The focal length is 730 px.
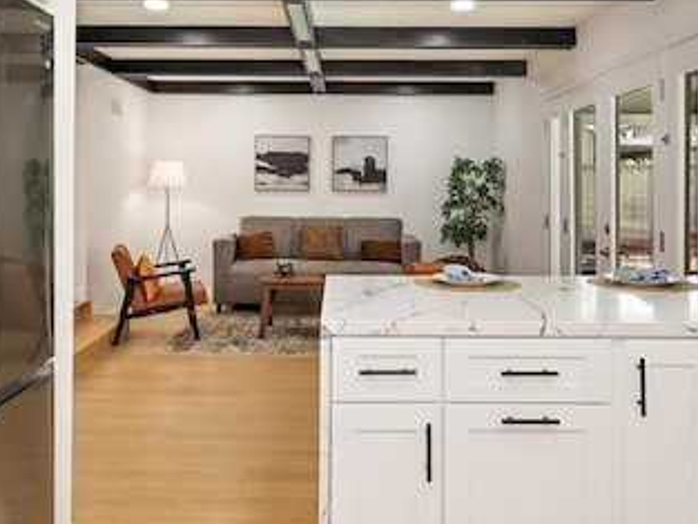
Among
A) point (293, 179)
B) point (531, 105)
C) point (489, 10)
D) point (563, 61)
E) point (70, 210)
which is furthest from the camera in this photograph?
point (293, 179)

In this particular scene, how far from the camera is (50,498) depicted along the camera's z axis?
2.21 meters

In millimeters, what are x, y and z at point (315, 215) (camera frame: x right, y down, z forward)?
(-382, -544, 8214)

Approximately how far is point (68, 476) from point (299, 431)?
4.99ft

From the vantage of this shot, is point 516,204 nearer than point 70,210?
No

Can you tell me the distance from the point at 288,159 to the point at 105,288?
2.45 metres

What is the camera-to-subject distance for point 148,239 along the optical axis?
797 cm

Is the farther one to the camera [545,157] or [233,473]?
[545,157]

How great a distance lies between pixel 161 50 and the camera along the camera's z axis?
5.65 meters

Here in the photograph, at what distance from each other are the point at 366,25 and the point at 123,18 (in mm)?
1705

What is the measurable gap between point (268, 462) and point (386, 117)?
5352 millimetres

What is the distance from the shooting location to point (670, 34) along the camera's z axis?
3585 mm

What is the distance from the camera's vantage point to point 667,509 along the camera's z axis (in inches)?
81.3

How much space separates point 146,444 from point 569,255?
350 cm

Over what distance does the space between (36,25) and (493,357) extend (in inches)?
61.6

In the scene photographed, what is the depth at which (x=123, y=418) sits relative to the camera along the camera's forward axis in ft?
13.4

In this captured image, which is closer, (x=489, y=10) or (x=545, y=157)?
(x=489, y=10)

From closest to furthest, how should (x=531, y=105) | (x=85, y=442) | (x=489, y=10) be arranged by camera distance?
1. (x=85, y=442)
2. (x=489, y=10)
3. (x=531, y=105)

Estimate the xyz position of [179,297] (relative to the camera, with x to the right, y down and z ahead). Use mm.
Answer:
(-1437, 290, 6187)

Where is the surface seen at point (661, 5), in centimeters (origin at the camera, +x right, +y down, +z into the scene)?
(162, -134, 371)

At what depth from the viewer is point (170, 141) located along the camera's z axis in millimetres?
8074

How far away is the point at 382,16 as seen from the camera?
4.85m

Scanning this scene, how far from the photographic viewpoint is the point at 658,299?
7.94 feet
